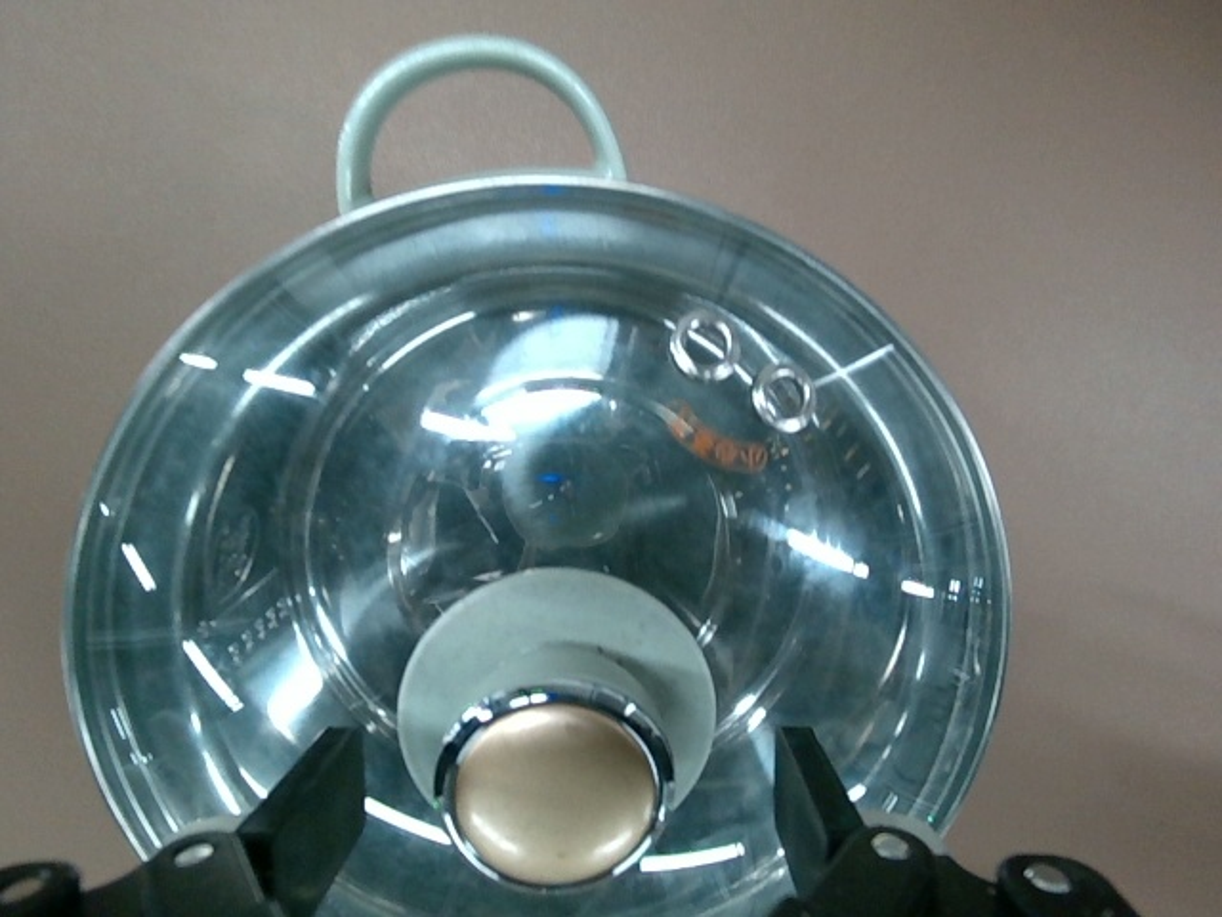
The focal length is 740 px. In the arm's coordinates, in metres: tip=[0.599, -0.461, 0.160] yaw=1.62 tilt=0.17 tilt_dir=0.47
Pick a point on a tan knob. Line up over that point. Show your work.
Tan knob: at (554, 788)
Spot straight below the gripper: (570, 746)
Offset right in the image ~ -0.003 m
Offset up in the image ~ 0.012 m (measured parallel to the ground, though from here the point appears below the landing spot)
Image right, in the arm's axes = (cos(yaw), sin(yaw)) = (cos(1.62), sin(1.62)) = (-0.049, 0.999)
Image up, in the arm's axes = (-sin(yaw), cos(yaw)) = (-0.999, -0.049)
Move = offset right * image right + offset up * image up = -0.003 * (-0.049, 0.999) + 0.012 * (-0.999, -0.049) = (-0.012, -0.004) m
New position = tip + move = (0.599, -0.461) + (-0.012, -0.004) = (0.587, -0.465) m
Distance to move = sqrt((-0.012)**2 + (-0.004)**2) = 0.013 m
Lined up before the move (within 0.02 m)? 0.013 < 0.02, so yes
